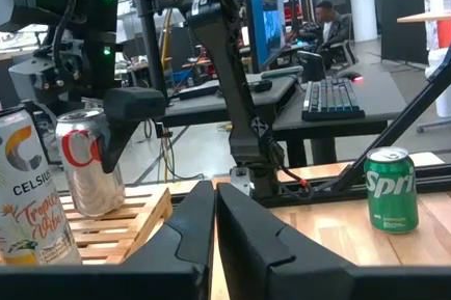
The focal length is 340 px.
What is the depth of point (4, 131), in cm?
24.1
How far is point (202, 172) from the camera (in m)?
3.02
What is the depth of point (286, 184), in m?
0.71
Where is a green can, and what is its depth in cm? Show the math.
Position in the image: (390, 165)
Opposite edges: (387, 148), (395, 233)
Size in pixels = sqrt((395 - 387)**2 + (233 - 148)**2) = 85 px
Actual size ~ 12.8 cm
Depth = focal length * actual size / size in pixels = 340 * 12.8 / 85 = 51.2 cm
